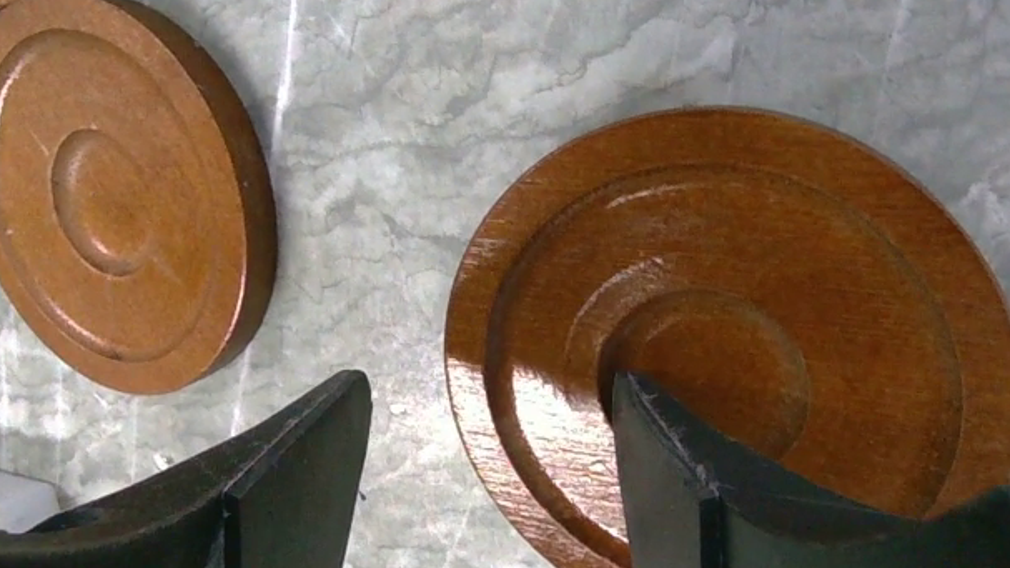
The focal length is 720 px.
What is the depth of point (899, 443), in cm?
13.0
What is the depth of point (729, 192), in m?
0.131
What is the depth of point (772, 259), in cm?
13.2
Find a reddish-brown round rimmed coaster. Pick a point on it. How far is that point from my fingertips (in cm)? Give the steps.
Where the fingertips would meet: pixel (489, 386), depth ≈ 14.9 cm
Reddish-brown round rimmed coaster: pixel (717, 255), depth ≈ 13.6 cm
Ahead = object depth − fingertip depth = 13.6 − 14.9 = -1.3 cm
Right of the fingertips ≈ 4.3 cm
Down from the fingertips ≈ -2.6 cm
Distance = √(ahead² + right² + down²) = √((-1.3)² + 4.3² + (-2.6)²) = 5.2 cm
